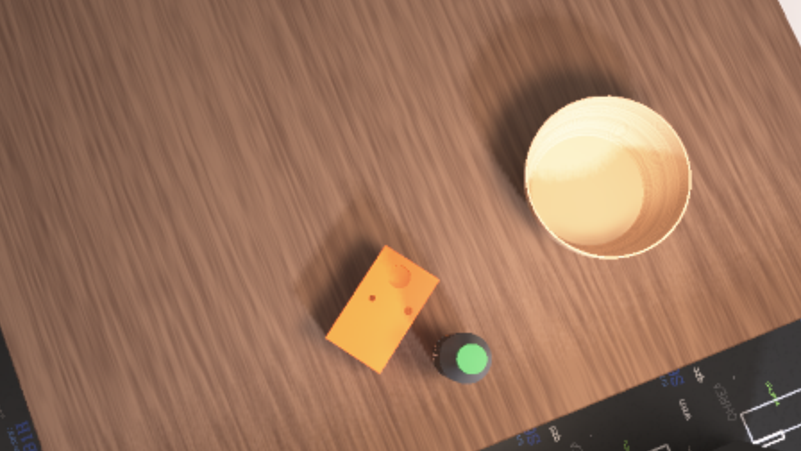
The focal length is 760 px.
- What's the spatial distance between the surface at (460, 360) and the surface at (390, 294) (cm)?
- 13.4 cm
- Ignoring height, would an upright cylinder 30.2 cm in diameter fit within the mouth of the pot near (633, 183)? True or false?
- False
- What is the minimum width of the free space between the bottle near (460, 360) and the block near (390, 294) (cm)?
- 3.9 cm
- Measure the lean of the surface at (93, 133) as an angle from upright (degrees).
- 90 degrees
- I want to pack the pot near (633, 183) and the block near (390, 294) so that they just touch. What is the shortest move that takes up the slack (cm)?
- 12.7 cm
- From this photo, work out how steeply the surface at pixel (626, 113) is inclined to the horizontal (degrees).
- 78 degrees
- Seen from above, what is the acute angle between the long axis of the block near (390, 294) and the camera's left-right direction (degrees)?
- 57 degrees
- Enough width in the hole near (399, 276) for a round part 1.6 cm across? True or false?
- True
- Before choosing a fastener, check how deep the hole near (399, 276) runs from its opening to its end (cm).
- 0.6 cm
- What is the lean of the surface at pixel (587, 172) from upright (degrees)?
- 90 degrees
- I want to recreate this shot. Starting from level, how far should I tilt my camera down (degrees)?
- 81 degrees
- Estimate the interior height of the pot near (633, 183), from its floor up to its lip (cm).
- 7.8 cm
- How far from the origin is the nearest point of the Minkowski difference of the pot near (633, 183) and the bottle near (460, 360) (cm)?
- 13.8 cm
